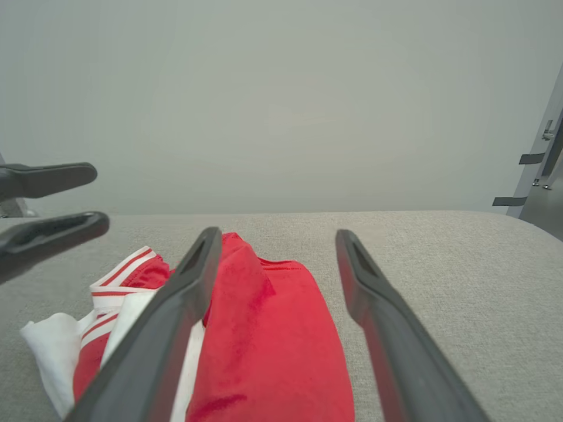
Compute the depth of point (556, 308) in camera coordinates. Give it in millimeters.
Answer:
roughly 263 millimeters
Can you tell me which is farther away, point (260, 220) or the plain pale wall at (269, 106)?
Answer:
the plain pale wall at (269, 106)
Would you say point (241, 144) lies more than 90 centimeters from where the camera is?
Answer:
no
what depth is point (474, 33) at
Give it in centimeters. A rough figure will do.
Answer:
roughly 46 centimeters
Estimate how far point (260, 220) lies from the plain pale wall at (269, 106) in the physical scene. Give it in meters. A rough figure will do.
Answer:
roughly 0.25 meters
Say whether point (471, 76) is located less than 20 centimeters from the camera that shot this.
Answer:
no
